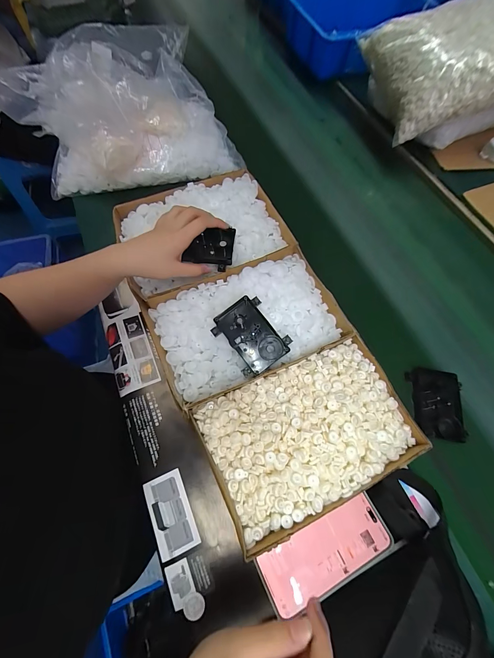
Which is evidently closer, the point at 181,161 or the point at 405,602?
the point at 405,602

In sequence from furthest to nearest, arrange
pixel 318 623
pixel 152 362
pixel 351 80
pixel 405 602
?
pixel 351 80, pixel 152 362, pixel 405 602, pixel 318 623

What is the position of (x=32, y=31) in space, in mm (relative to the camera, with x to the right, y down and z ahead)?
(-528, -734, 664)

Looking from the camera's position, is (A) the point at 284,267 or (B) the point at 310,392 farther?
(A) the point at 284,267

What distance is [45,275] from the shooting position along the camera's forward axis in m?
0.355

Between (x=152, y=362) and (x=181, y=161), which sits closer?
(x=152, y=362)

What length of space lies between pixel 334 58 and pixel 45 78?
615 mm

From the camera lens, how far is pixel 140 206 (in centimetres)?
45.7

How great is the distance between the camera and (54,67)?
440 mm

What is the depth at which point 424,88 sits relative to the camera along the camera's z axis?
0.488 meters

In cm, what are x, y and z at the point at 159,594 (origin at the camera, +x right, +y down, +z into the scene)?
(-22.2, 67.5, 68.6)

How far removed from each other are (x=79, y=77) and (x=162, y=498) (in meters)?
0.665

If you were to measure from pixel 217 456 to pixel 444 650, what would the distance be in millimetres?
258

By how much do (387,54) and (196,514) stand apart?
2.824 feet

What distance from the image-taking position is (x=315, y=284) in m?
0.424

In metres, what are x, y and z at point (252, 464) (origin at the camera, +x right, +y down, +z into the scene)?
(0.007, 0.163, 0.325)

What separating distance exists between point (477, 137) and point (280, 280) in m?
0.594

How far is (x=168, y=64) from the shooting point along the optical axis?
50.0cm

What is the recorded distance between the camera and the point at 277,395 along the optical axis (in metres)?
0.368

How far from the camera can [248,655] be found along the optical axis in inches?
8.04

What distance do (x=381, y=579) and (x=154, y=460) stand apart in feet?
0.973

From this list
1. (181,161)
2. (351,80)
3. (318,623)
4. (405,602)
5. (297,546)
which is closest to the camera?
(318,623)

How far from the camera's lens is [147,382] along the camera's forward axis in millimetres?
398
